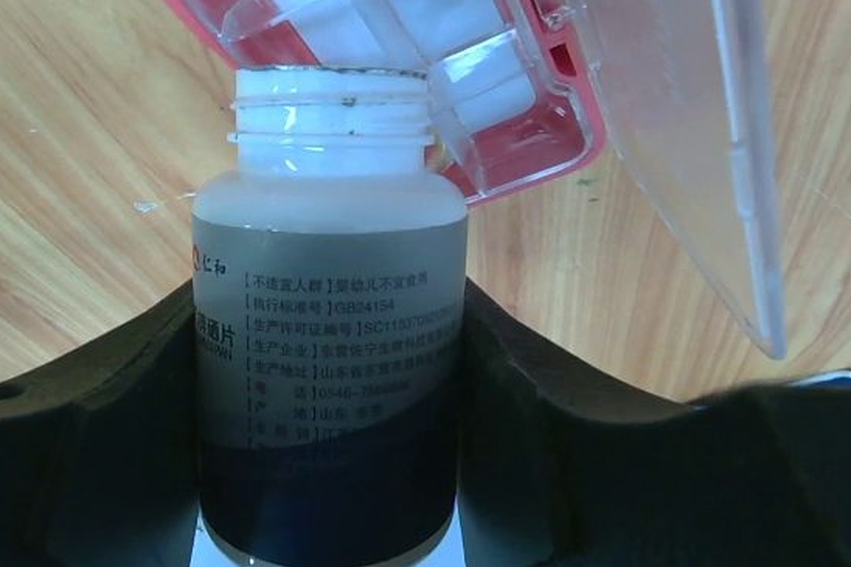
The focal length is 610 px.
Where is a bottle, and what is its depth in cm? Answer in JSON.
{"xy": [328, 244], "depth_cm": 9.0}
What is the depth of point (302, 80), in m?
0.094
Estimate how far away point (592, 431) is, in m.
0.050
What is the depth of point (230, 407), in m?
0.098
